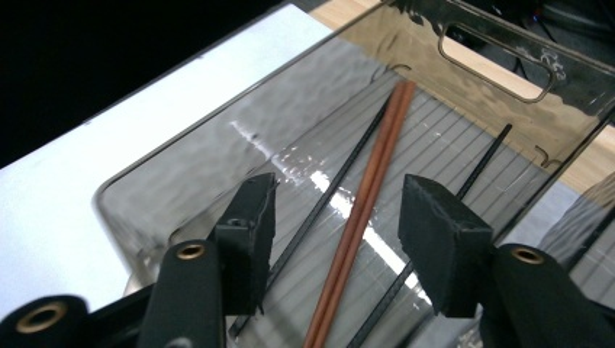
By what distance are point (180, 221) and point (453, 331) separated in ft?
0.63

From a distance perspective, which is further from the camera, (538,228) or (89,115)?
(89,115)

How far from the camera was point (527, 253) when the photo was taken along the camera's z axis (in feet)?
0.22

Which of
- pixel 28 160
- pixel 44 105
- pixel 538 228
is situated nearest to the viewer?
pixel 538 228

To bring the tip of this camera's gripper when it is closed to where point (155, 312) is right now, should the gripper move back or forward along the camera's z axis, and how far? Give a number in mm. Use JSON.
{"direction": "back", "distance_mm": 60}

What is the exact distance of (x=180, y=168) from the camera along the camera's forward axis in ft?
0.65

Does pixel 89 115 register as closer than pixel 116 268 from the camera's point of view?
No

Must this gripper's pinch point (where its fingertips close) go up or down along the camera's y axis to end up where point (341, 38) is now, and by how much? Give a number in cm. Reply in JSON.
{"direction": "up", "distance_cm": 10.3}

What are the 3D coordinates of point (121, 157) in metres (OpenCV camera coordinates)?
(-0.162, -0.015, 0.273)

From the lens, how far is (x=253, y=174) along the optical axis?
0.25 m

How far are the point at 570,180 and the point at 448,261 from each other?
0.705 ft

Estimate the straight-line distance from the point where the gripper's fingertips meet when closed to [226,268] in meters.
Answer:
0.05

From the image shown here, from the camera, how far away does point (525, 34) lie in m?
0.20

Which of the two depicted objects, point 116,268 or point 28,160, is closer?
point 116,268

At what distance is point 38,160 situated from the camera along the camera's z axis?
0.28 meters

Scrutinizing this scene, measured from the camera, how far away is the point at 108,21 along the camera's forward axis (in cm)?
31.4

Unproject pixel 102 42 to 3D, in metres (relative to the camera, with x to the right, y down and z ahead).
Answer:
(-0.207, -0.133, 0.317)

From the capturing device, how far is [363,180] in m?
0.23

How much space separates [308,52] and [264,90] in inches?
1.54

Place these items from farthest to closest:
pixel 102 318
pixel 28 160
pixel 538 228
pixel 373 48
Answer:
pixel 28 160 > pixel 373 48 > pixel 538 228 > pixel 102 318

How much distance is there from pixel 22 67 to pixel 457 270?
389 mm

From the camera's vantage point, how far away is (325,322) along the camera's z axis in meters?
0.19

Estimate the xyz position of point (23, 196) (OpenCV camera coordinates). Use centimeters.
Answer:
(-23.7, 1.9, 26.1)

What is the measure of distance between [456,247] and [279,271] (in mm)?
157

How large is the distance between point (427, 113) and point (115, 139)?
27.5cm

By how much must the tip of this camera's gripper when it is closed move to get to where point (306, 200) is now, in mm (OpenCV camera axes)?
(-9, 13, 121)

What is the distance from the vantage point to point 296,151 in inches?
10.06
